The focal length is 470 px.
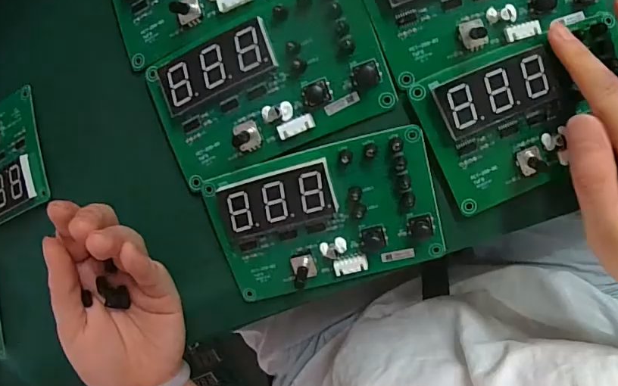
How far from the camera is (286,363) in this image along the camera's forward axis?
49.5 centimetres

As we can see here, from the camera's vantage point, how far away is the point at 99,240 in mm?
186

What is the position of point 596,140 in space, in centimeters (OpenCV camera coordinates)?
(11.9, -2.7, 17.2)

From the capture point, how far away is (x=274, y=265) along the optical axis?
262 mm

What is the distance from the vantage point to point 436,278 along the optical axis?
399 mm

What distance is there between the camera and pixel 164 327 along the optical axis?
0.856 ft

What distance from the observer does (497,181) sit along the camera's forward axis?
23.0cm

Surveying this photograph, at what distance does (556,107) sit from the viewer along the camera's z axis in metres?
0.216

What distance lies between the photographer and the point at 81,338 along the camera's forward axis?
240mm

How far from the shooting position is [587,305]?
35.7 centimetres

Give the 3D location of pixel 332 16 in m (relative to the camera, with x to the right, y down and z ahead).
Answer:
(0.007, -0.089, 0.226)

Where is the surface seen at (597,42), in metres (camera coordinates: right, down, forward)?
(0.143, -0.087, 0.204)
